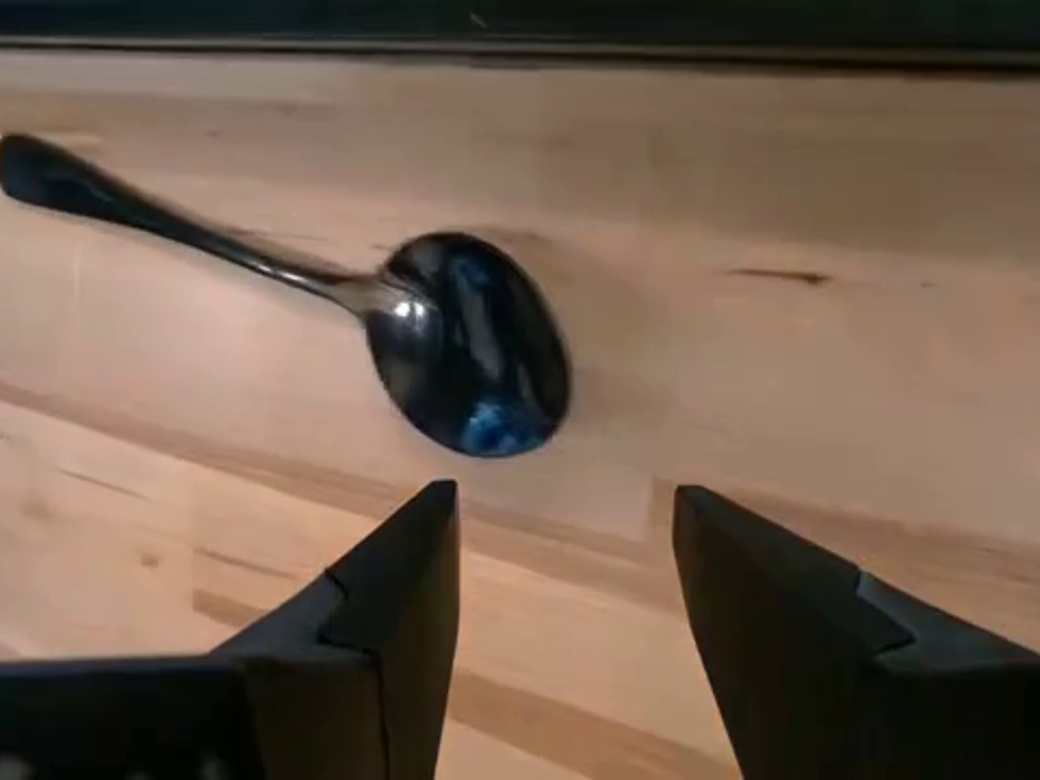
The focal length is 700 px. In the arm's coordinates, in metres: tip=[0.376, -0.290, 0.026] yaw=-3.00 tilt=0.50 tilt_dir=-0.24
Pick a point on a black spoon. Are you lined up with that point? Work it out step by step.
Black spoon: at (471, 373)
Going straight down, the gripper lands at: (635, 468)
Error right in the image ≈ -0.027 m
Error up in the image ≈ 0.019 m
Image right, in the arm's axes = (cos(yaw), sin(yaw)) = (cos(-3.00), sin(-3.00)) = (-0.990, -0.141)
Image up, in the arm's axes = (-sin(yaw), cos(yaw)) = (0.141, -0.990)
Move = error right × image right + error up × image up = -0.027 × (-0.990, -0.141) + 0.019 × (0.141, -0.990) = (0.029, -0.015) m
New position = tip + move = (0.376, -0.290) + (0.029, -0.015) = (0.405, -0.305) m
Length of the move = √(0.029² + (-0.015)²) = 0.033 m
Lined up (within 0.02 m)? 0.033 ≥ 0.02, so no
